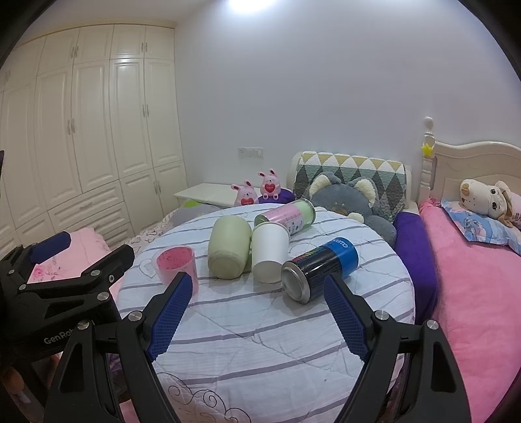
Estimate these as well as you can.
**Question:** If the white paper cup at (270, 237) were moved halfway toward the pink cup at (169, 262), would it then be left of the pink cup at (169, 262) in the camera's view?
1: no
2: yes
**Answer:** 1

**Question:** The pink cup at (169, 262) sits toward which compass direction, east or west, if this photo was taken with the camera level and looking north?
1: east
2: west
**Answer:** 2

